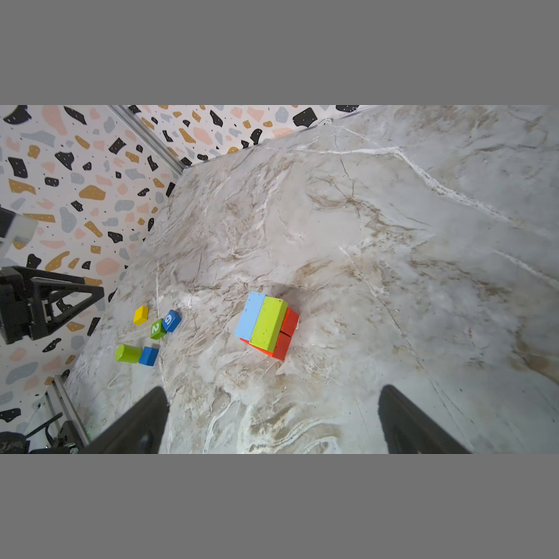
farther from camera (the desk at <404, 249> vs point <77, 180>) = point <77, 180>
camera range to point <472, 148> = 10.9 inches
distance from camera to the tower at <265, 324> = 10.6 inches
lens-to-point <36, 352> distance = 22.6 inches
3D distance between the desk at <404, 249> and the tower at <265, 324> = 7.5 inches
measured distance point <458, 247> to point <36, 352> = 37.0 inches
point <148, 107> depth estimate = 24.3 inches
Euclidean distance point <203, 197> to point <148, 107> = 12.3 inches
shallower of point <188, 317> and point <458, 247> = point <458, 247>
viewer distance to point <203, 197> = 23.5 inches
